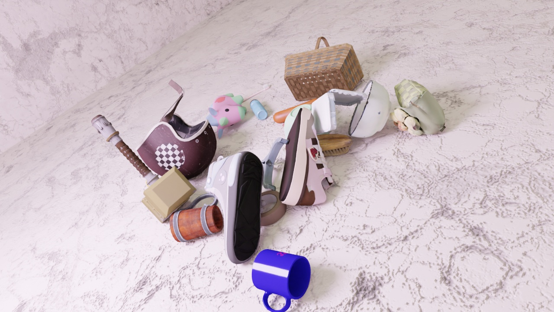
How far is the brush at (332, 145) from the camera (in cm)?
108.2
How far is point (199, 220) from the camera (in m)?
0.966
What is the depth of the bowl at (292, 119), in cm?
118.8
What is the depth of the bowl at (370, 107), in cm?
103.1
